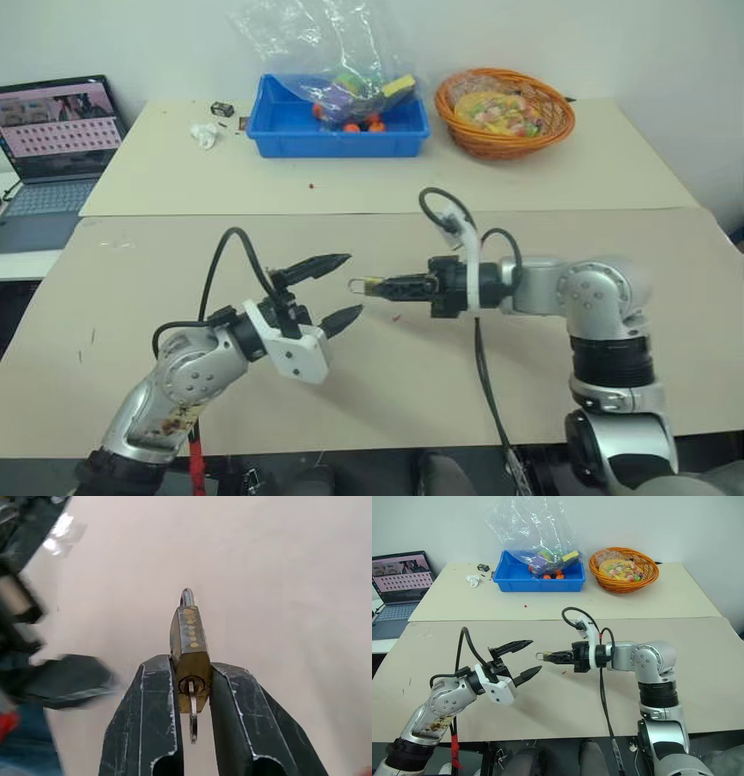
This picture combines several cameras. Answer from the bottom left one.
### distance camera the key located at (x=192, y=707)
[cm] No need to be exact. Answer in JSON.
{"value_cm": 10}

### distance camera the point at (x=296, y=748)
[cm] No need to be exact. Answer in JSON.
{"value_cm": 7}

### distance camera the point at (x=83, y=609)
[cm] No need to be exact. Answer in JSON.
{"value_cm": 36}

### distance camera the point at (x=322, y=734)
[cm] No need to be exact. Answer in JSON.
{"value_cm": 16}

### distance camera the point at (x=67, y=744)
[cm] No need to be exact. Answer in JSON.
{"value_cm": 28}

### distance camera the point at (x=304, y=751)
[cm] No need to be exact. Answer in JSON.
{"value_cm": 7}

